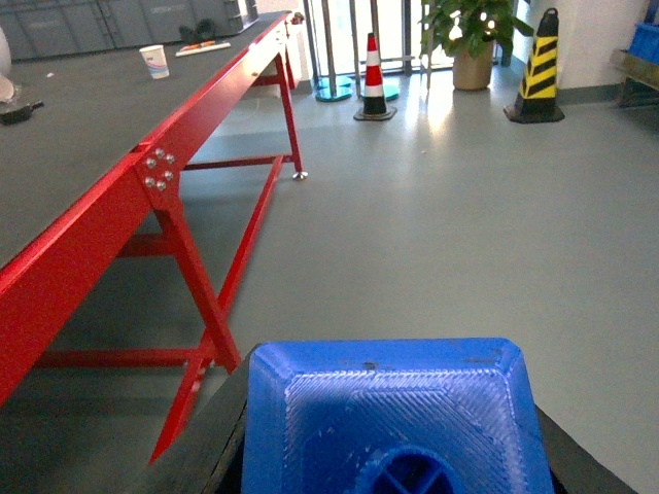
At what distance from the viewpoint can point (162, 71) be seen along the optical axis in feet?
4.320

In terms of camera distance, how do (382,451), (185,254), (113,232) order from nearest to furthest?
1. (382,451)
2. (113,232)
3. (185,254)

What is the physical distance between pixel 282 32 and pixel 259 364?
2321mm

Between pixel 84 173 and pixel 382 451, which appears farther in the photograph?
pixel 84 173

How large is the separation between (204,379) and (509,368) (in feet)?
4.755

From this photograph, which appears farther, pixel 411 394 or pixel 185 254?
pixel 185 254

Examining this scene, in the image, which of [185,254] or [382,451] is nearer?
[382,451]

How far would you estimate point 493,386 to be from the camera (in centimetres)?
6.4

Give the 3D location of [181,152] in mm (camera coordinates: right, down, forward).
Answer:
(-360, -242, 953)

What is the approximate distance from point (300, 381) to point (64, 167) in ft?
2.931

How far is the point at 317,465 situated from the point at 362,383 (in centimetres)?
1.3

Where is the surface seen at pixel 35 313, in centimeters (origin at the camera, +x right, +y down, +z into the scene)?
(-38.9, 7.2, 53.1)

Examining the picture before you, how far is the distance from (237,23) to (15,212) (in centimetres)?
154.8

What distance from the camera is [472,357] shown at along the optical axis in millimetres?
67

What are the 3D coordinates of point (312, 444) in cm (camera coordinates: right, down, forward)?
(-0.4, 2.7, 6.0)

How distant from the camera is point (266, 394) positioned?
0.064 metres

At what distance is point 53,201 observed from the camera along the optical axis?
66.0 centimetres

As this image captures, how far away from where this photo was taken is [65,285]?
58.4 centimetres

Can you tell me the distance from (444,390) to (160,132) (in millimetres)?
956

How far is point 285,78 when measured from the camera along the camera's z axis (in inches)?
82.95

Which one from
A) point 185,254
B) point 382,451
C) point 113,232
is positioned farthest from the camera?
point 185,254

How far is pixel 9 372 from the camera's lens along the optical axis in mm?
490

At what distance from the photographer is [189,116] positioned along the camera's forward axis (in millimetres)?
1013
